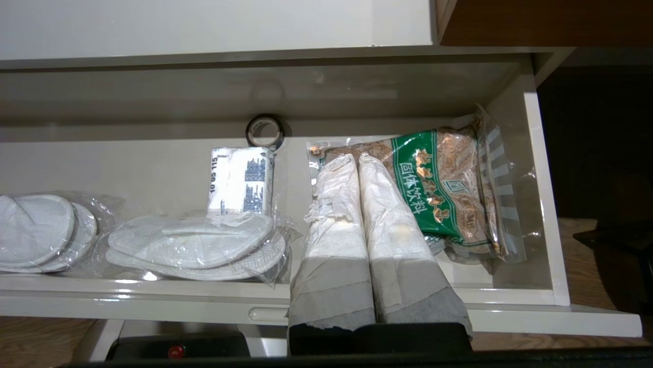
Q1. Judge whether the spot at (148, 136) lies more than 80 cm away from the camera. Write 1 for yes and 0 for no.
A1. 0

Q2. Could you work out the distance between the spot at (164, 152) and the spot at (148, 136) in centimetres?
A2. 4.5

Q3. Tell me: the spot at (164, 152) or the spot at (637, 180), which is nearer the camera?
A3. spot at (164, 152)

